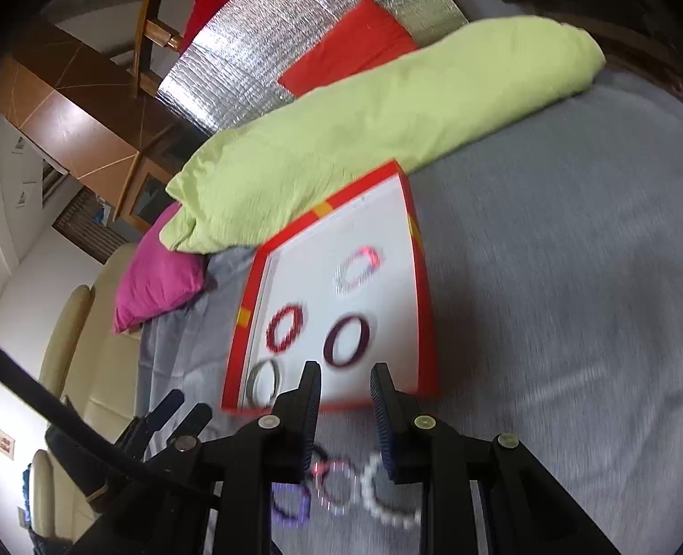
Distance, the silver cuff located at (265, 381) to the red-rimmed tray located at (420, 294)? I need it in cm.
21.1 cm
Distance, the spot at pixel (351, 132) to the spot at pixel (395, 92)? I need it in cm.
8.1 cm
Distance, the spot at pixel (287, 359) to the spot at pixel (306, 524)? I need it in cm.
17.6 cm
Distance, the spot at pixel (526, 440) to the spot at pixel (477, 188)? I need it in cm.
22.4 cm
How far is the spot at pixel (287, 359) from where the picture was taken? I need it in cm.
29.0 cm
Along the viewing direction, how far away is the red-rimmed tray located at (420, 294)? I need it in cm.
19.4 cm
